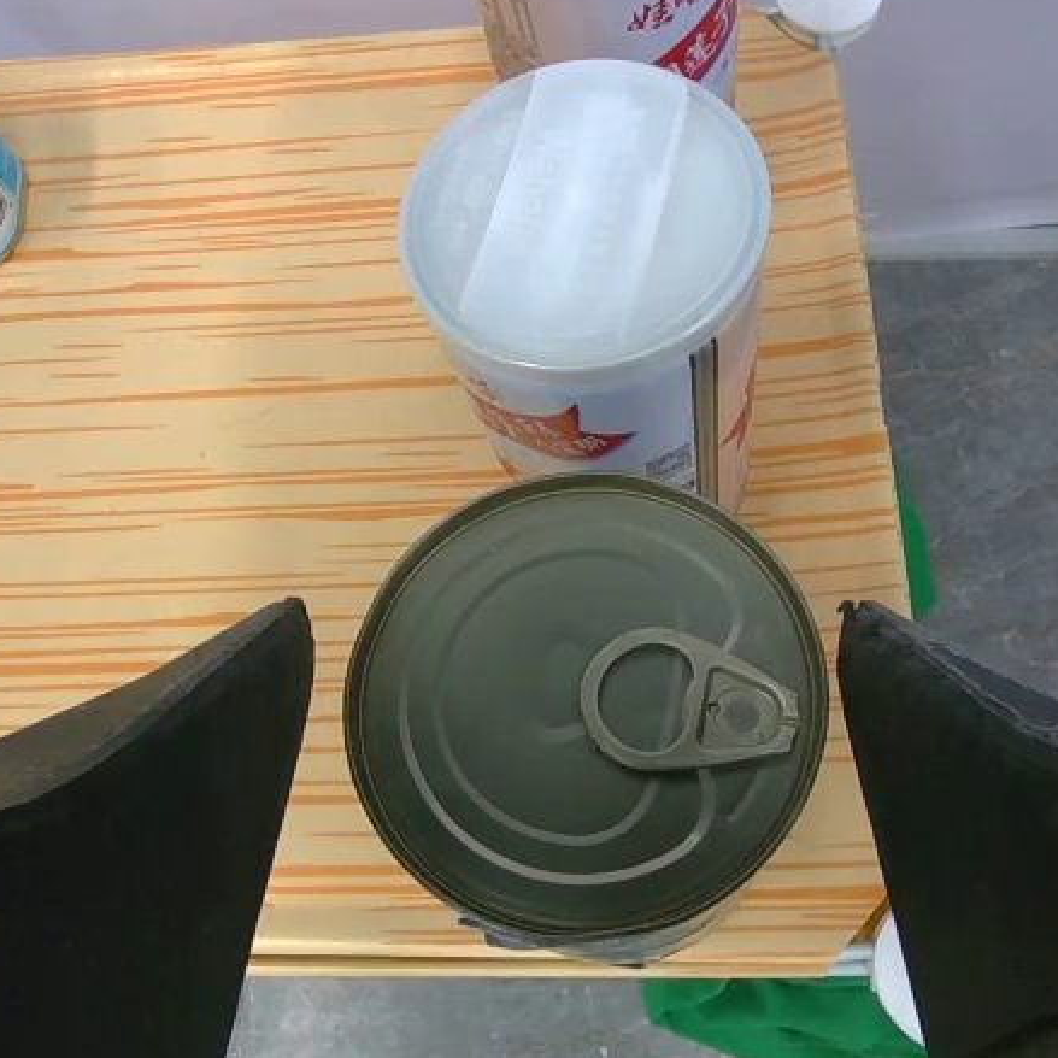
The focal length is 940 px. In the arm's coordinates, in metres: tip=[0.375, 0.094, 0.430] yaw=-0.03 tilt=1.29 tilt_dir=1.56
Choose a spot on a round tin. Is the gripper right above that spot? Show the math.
Round tin: pixel (586, 704)
Spot straight below the gripper: (571, 632)
Error right in the picture ≈ 0.002 m
Error up in the picture ≈ -0.012 m
Picture right, in the arm's axes = (cos(yaw), sin(yaw)) = (cos(-0.03), sin(-0.03)) = (1.000, -0.030)
Picture up, in the arm's axes = (-sin(yaw), cos(yaw)) = (0.030, 1.000)
Move = error right × picture right + error up × picture up = 0.002 × (1.000, -0.030) + (-0.012) × (0.030, 1.000) = (0.002, -0.012) m
Target = tip + move = (0.375, 0.094) + (0.002, -0.012) = (0.377, 0.082) m
Length of the move = √(0.002² + (-0.012)²) = 0.012 m
Lined up (within 0.02 m)? 0.012 < 0.02, so yes
